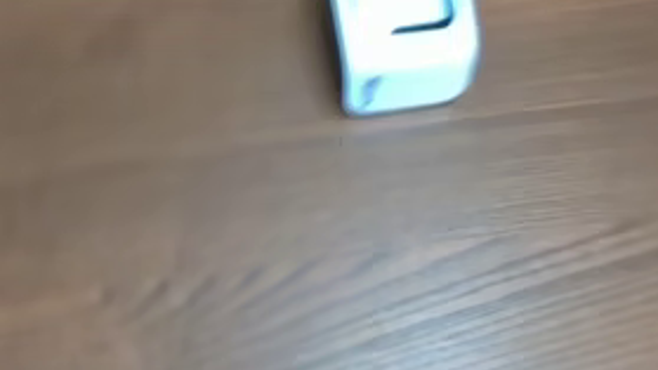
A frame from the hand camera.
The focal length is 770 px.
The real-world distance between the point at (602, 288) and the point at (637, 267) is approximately 3.2 cm.
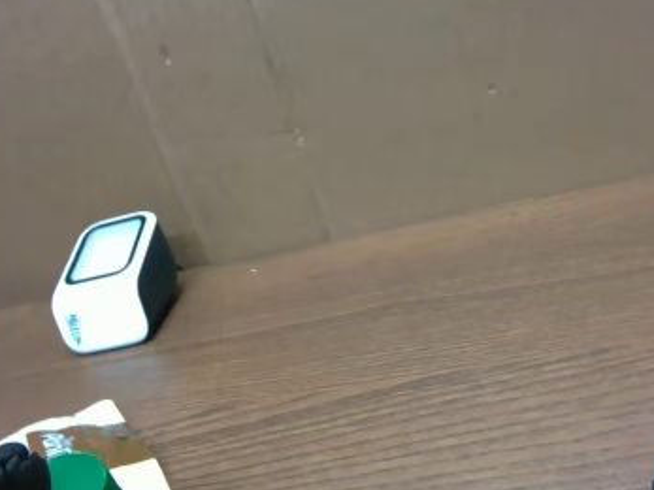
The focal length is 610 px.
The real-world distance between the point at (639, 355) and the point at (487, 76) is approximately 30.2 cm.
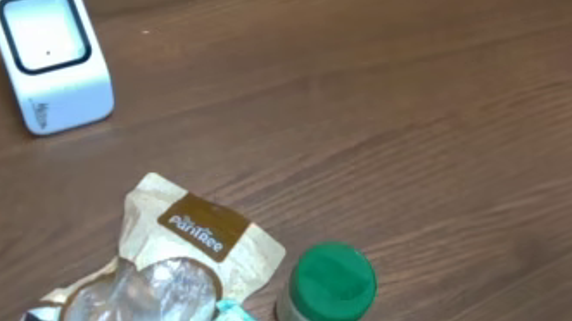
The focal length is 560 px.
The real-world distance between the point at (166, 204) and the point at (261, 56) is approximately 24.5 cm.
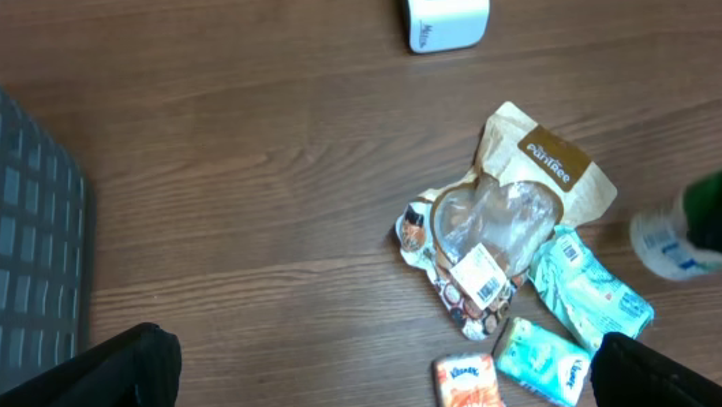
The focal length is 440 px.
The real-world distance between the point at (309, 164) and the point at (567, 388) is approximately 32.5 cm.
